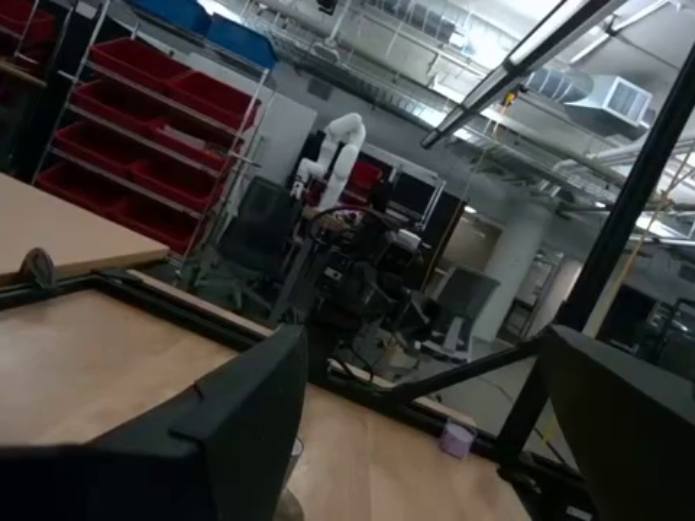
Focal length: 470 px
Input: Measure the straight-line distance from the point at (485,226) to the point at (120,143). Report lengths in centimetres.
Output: Roughly 345.3 centimetres in a straight line.
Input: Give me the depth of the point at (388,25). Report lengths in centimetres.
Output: About 422.6 centimetres from the camera.
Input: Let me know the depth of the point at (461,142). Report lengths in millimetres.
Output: Roughly 5023 millimetres.
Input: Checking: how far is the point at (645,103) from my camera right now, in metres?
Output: Its depth is about 3.391 metres.
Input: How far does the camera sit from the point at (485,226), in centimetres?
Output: It's about 492.8 centimetres away.
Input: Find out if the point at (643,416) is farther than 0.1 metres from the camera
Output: Nope
